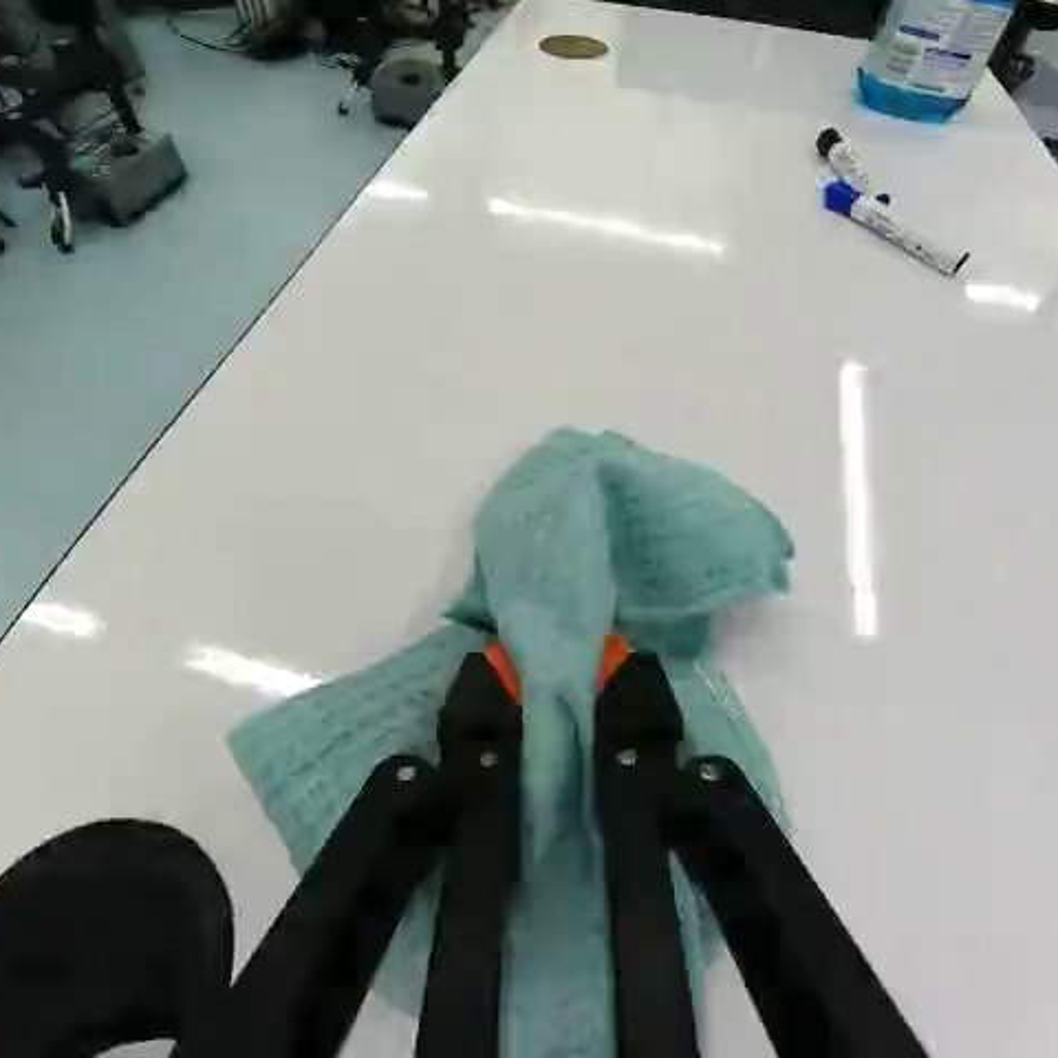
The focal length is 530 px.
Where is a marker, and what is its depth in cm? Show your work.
Position in the image: (845, 199)
Edges: (825, 188), (960, 268)
Size in the image = sqrt((960 - 825)^2 + (268 - 188)^2) = 157 px
Real size: about 12.0 cm
Distance from the camera = focal length * real size / size in the image = 530 * 12.0 / 157 = 40.5 cm
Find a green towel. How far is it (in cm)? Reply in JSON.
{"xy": [653, 552], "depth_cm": 18.5}
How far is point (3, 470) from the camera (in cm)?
115.7
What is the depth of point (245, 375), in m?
0.286
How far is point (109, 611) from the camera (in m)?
0.211
